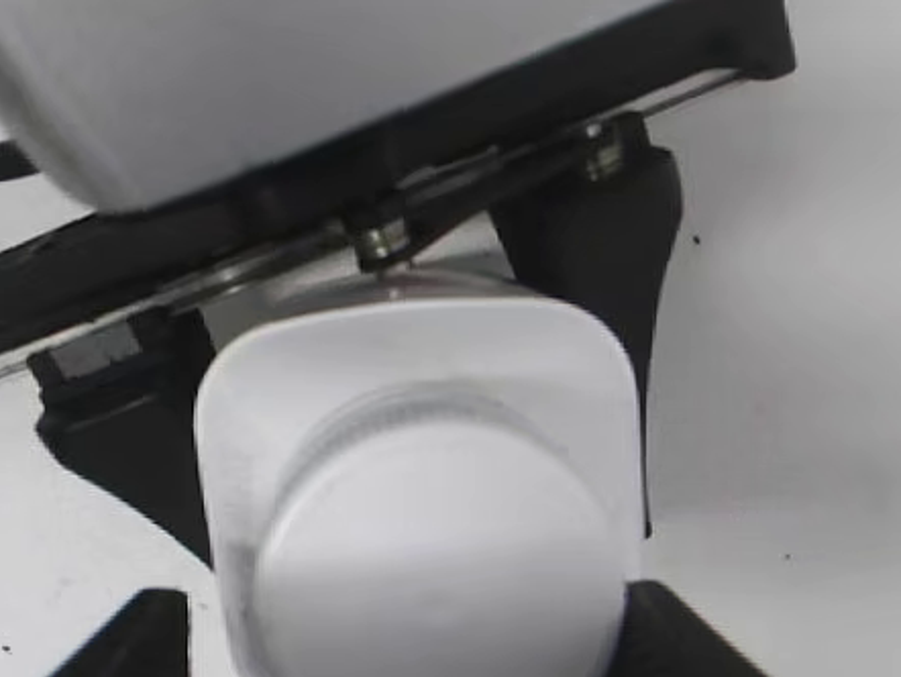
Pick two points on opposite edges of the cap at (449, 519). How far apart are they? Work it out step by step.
True size ~ 5.5 cm
Opposite edges: (213, 553), (640, 492)
Size in the image = sqrt((640 - 213)**2 + (553 - 492)**2) = 431 px
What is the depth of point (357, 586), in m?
0.100
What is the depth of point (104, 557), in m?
0.234
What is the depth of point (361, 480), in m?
0.098
